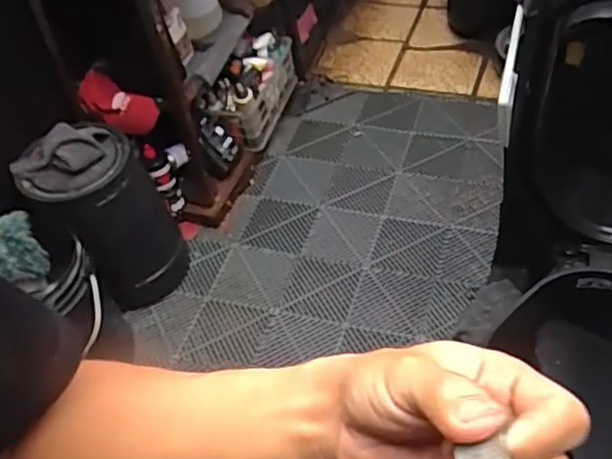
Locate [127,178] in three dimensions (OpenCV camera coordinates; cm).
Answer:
(-42.4, -12.0, 155.6)

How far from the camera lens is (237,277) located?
1.874 metres

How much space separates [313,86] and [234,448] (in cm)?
226.5

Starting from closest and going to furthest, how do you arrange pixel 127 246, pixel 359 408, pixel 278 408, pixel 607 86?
pixel 359 408 → pixel 278 408 → pixel 607 86 → pixel 127 246

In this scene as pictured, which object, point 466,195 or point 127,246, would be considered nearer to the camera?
point 127,246

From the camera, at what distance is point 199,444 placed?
1.093 feet

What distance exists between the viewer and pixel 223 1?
1.974 metres

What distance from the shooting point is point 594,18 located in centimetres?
64.7

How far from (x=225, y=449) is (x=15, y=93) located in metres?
1.446

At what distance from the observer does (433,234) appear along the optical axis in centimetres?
187.5

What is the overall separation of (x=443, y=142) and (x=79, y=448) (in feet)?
6.328

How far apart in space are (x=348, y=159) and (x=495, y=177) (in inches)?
19.30

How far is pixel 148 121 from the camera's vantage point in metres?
1.732

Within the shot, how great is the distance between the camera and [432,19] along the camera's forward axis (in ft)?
9.039

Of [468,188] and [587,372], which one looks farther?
[468,188]

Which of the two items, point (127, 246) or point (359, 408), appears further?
point (127, 246)

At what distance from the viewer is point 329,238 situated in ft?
6.313

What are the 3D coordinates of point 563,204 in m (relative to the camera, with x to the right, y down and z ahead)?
(0.403, -0.040, 0.956)

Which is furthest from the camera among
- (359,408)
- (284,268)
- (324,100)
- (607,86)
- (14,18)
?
(324,100)

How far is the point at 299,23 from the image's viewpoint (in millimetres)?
2433

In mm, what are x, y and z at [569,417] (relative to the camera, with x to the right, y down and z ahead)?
(94, 67, 215)

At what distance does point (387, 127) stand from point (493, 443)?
208.1cm

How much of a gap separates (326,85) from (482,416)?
93.04 inches
